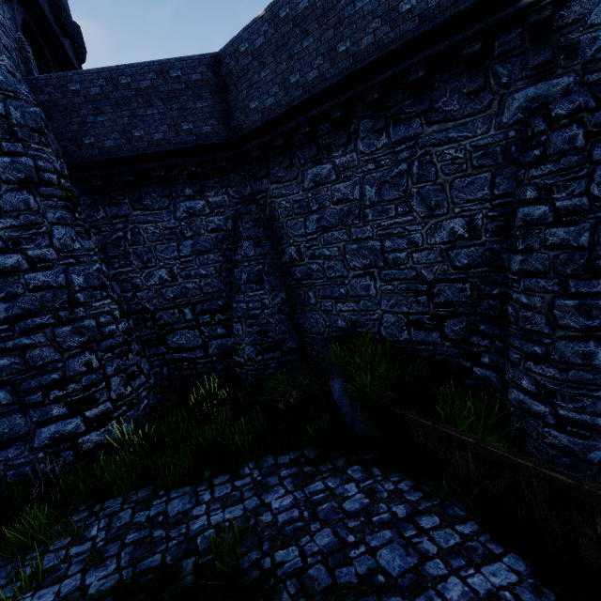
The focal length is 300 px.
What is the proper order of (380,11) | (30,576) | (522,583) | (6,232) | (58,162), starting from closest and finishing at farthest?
(522,583), (30,576), (380,11), (6,232), (58,162)

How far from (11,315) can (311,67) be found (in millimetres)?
9252

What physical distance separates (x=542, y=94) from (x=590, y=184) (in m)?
1.97

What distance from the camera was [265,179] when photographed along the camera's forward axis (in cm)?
991

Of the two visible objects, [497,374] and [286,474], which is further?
[497,374]

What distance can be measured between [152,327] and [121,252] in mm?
2817

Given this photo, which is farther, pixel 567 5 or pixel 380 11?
pixel 380 11

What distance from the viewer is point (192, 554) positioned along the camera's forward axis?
4.59 metres

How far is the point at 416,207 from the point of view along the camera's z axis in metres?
7.20

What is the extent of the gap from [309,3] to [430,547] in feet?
35.7

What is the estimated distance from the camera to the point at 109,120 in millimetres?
9266

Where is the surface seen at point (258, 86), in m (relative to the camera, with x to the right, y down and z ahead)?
(-1.19, -6.10, 8.59)

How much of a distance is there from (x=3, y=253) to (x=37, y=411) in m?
3.82

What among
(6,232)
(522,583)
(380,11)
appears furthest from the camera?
(6,232)

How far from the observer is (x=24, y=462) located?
7082mm

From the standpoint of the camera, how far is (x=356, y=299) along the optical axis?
29.1 feet

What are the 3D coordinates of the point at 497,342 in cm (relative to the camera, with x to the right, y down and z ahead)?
(422, 90, 645)

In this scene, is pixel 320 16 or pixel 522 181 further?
pixel 320 16

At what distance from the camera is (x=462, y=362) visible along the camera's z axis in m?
7.33

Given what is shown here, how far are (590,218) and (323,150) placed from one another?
6.06 metres

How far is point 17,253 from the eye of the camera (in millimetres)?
7008

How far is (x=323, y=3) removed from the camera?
6906 mm

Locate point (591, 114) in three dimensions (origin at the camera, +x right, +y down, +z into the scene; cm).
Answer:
(472, -303, 488)
